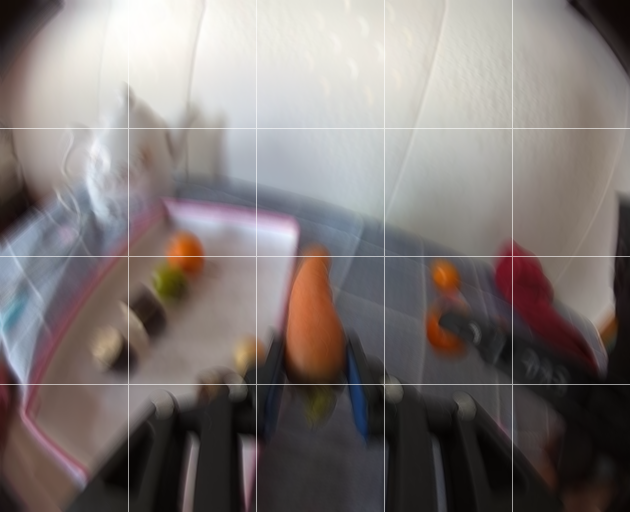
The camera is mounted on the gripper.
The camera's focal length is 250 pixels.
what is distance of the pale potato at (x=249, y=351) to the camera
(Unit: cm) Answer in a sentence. It's 15.8 centimetres away.
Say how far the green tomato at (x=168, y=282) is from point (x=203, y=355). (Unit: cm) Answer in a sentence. That's roughly 7.1 centimetres.
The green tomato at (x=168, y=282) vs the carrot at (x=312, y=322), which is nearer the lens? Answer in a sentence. The nearer one is the carrot.
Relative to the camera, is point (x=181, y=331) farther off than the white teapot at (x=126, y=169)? No
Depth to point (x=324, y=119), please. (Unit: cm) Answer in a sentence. The depth is 32.8 centimetres.
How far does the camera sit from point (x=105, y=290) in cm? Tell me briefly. Roughly 17.9 centimetres from the viewpoint.
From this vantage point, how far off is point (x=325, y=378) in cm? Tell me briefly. Looks like 9.2 centimetres.
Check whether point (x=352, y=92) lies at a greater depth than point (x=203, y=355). Yes
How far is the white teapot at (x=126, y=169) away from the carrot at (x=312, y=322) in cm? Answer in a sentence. That's roughly 30.8 centimetres.
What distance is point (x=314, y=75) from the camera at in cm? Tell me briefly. Roughly 29.0 centimetres.
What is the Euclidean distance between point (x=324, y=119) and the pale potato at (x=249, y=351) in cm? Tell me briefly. Estimated: 32.6 centimetres.
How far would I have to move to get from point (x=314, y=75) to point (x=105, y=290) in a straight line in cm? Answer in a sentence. My estimate is 38.1 centimetres.
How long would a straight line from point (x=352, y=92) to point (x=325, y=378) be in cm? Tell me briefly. Roughly 35.3 centimetres.
